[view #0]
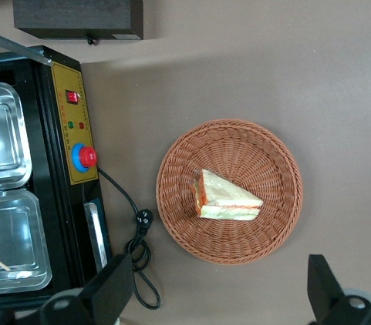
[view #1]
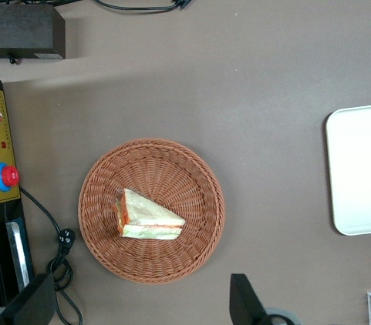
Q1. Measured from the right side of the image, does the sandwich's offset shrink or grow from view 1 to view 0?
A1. shrink

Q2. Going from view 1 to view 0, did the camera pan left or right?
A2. left

